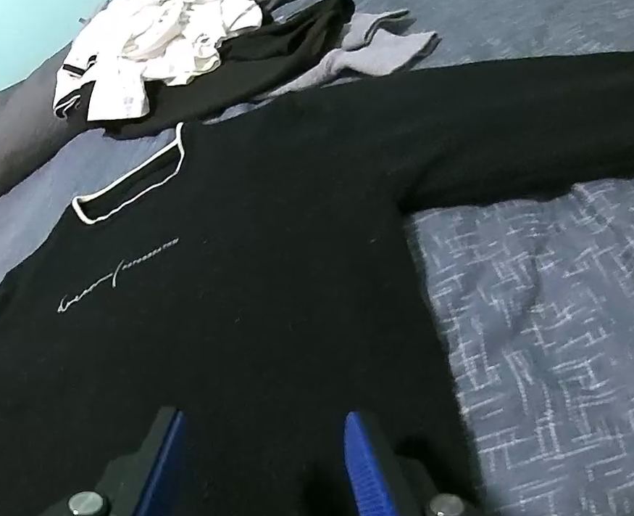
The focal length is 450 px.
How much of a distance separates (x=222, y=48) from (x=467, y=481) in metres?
0.597

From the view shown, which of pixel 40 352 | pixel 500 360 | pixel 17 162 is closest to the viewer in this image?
pixel 500 360

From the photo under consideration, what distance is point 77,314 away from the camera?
311 millimetres

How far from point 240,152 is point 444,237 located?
18.9 cm

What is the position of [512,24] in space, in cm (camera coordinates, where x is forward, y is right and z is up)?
(32.7, 17.5, 20.7)

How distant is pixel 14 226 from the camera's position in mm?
677

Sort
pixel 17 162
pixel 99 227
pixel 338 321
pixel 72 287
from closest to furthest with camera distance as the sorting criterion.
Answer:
pixel 338 321 < pixel 72 287 < pixel 99 227 < pixel 17 162

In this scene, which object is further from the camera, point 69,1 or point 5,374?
point 69,1

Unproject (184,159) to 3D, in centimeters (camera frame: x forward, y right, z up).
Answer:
(40.1, -12.2, 9.5)

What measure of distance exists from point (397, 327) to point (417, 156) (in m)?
0.100

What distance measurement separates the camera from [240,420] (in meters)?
0.181

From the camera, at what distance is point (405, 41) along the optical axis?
365 millimetres

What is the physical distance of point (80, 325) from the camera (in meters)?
0.298

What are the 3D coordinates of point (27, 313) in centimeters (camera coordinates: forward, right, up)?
(35.6, -27.2, -4.7)

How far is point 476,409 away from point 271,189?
0.612 ft

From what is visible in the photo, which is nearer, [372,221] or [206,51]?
[372,221]

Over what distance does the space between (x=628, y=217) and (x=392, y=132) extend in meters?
0.143

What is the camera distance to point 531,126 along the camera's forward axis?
214mm

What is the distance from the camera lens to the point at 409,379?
167mm

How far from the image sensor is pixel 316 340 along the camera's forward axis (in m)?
0.194

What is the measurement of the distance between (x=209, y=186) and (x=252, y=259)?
117 mm

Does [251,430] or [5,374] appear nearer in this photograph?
[251,430]

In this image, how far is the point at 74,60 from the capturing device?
0.726 metres
